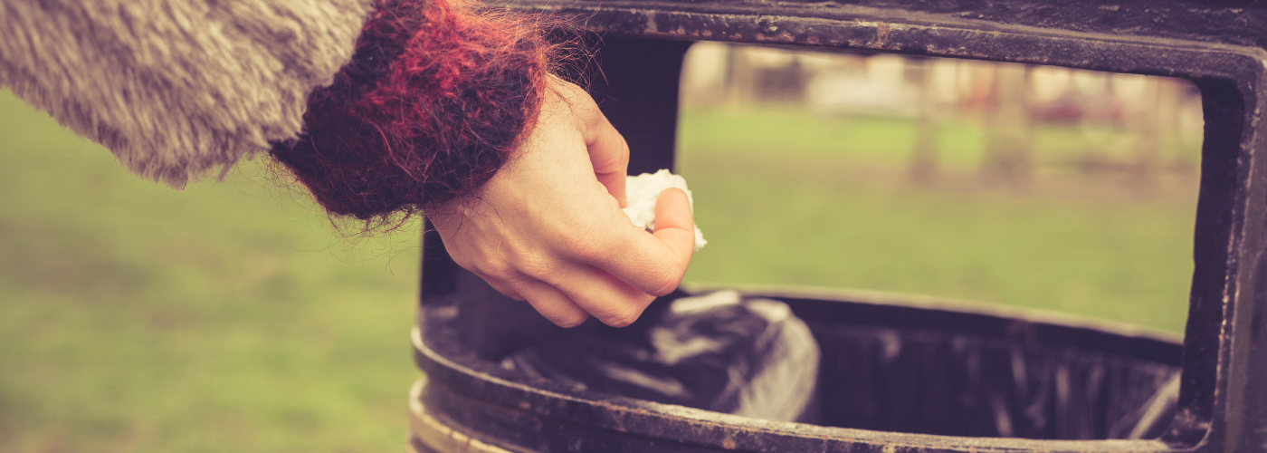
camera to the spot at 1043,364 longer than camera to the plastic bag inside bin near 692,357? yep
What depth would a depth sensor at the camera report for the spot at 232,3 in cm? 38.5 centimeters
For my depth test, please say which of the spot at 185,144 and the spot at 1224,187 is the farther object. the spot at 1224,187
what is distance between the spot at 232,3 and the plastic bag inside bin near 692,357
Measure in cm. 39.9 centimeters
